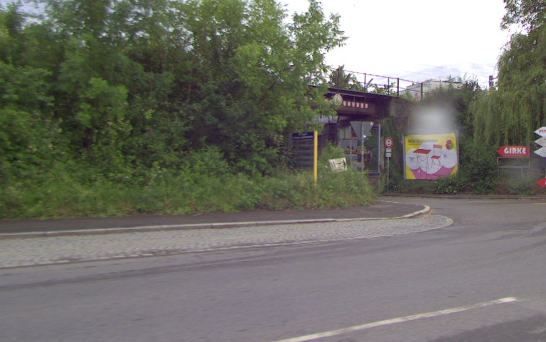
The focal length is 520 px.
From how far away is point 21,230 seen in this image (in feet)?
30.8

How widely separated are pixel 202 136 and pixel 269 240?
25.5 ft

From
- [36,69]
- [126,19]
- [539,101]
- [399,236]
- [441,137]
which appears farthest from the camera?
[441,137]

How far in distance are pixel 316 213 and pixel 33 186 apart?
6214mm

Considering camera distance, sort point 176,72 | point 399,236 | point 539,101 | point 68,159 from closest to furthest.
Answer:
point 399,236 < point 68,159 < point 176,72 < point 539,101

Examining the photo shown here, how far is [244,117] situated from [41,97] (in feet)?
17.5

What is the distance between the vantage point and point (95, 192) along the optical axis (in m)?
12.1

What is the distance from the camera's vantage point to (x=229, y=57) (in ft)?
51.2

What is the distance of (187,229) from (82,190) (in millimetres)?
3527

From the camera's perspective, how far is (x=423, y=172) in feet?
95.6

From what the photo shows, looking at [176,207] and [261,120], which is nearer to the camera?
[176,207]

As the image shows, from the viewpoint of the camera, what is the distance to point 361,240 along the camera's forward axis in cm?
849

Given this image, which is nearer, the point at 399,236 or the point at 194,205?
the point at 399,236

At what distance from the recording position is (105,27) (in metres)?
13.0

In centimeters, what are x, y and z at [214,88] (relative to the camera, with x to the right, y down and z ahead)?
(-168, -231, 1535)

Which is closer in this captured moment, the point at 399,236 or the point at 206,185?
the point at 399,236

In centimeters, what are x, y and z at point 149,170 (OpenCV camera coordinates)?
(-305, -2, 1340)

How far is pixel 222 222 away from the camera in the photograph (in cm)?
1095

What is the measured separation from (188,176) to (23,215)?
3838 mm

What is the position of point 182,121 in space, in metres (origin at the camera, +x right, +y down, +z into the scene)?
(-2.61, -1.38, 15.41)

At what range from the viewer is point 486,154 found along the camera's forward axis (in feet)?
83.1

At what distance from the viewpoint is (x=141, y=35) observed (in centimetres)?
1513

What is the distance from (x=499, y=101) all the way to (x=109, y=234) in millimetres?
24346
